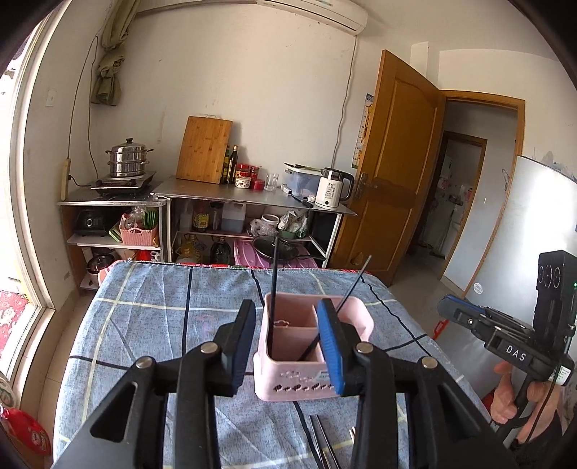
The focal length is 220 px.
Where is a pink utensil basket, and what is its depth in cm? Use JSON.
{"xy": [281, 378], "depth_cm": 24.8}
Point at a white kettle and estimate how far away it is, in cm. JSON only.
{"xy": [329, 194], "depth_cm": 124.8}
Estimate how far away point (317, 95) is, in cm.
133.6
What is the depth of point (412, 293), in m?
2.010
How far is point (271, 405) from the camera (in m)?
0.264
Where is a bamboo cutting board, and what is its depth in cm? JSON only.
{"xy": [205, 139], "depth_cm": 124.6}
